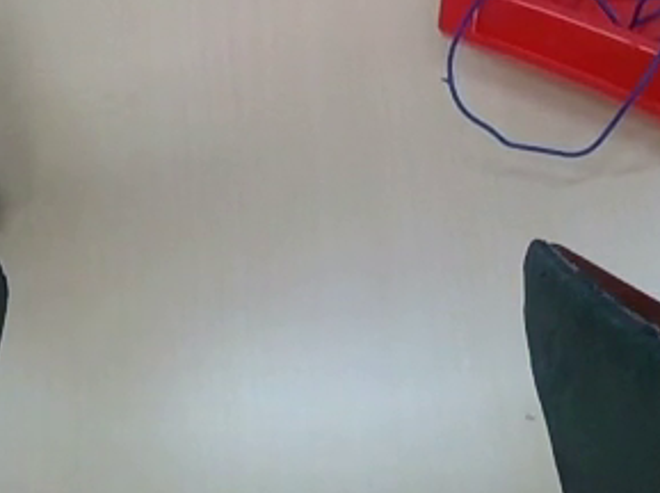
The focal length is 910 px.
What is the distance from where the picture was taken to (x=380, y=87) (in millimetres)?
388

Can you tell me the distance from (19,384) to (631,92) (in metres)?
0.296

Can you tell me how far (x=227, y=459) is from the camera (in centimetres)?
38.0

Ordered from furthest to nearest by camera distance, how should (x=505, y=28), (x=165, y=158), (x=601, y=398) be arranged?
(x=165, y=158) > (x=505, y=28) > (x=601, y=398)

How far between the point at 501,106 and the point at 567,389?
253 mm

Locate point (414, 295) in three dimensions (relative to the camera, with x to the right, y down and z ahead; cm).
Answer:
(3.3, 1.9, 36.6)

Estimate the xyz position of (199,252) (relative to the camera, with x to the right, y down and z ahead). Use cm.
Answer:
(-5.8, 0.2, 40.2)

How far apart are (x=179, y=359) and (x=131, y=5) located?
0.179 m

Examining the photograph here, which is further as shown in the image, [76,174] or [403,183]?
[76,174]

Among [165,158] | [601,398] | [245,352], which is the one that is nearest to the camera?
[601,398]

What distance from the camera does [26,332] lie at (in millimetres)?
426

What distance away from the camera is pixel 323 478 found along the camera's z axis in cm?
36.5

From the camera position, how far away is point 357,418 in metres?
0.365

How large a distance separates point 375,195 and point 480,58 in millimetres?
72

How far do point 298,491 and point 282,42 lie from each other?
0.639 ft

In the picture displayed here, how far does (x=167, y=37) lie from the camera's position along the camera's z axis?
1.412ft

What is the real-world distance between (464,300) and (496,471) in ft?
0.210

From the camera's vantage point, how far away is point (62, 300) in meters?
0.422

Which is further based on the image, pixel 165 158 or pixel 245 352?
pixel 165 158

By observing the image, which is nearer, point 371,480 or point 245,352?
point 371,480

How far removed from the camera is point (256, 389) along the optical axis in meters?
0.382

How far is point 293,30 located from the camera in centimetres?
40.7

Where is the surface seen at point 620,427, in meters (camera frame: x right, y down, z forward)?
(0.034, 0.021, 0.111)
